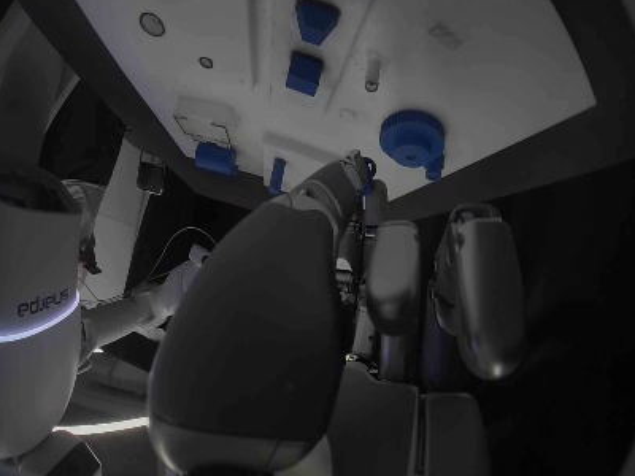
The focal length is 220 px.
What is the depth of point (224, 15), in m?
0.106
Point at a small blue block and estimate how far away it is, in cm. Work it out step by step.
Pixel: (305, 72)
Edge pixels: (300, 90), (308, 56)
Size in the image = √((308 - 300)² + (90 - 56)²) = 35 px
True size ≈ 2.0 cm
Distance from the camera = focal length × true size / size in the image = 220 × 2.0 / 35 = 12.6 cm
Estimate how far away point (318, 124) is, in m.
0.211
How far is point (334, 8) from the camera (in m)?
0.093
